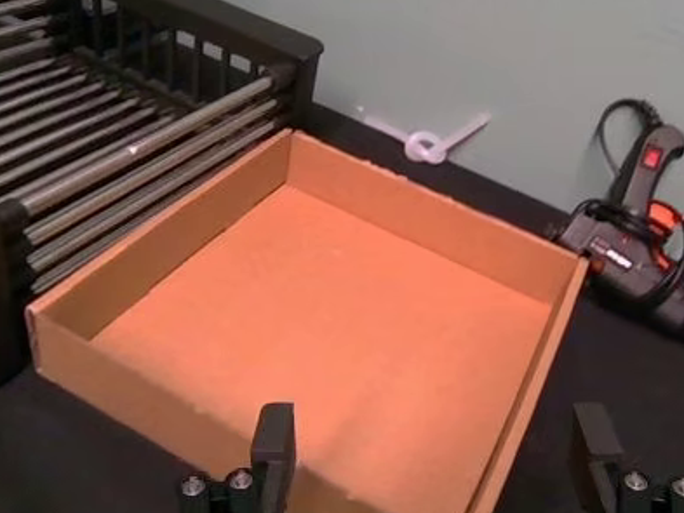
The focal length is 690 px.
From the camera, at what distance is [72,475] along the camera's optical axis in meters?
0.28

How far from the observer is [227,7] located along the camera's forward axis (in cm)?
44.7

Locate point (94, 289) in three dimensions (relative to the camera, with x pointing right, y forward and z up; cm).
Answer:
(-11.0, 32.0, -1.4)

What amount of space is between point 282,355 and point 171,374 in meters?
0.05

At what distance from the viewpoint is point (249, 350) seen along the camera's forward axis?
342 mm

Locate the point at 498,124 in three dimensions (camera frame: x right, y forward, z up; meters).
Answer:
(0.113, 0.482, 0.096)

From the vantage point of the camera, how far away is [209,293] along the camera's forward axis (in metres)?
0.37

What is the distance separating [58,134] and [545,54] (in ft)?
1.03

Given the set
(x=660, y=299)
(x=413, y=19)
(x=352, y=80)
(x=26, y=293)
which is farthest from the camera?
(x=352, y=80)

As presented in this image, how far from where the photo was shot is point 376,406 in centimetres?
32.8

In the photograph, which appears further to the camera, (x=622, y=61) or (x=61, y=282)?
(x=622, y=61)

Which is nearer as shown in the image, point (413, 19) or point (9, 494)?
point (9, 494)

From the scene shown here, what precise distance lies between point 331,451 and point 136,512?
8.1 centimetres

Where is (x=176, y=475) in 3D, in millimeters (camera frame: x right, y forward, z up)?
(-66, 289, -88)

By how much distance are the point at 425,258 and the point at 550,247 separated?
0.08m

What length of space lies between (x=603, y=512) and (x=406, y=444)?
0.17m

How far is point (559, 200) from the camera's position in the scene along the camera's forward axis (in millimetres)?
489

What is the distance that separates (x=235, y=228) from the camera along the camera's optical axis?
0.41 metres

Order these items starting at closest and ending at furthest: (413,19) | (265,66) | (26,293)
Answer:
(26,293) < (265,66) < (413,19)

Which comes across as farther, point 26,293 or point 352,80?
point 352,80

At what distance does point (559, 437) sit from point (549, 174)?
0.22m

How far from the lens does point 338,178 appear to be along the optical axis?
433 mm

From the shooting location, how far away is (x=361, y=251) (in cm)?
41.4
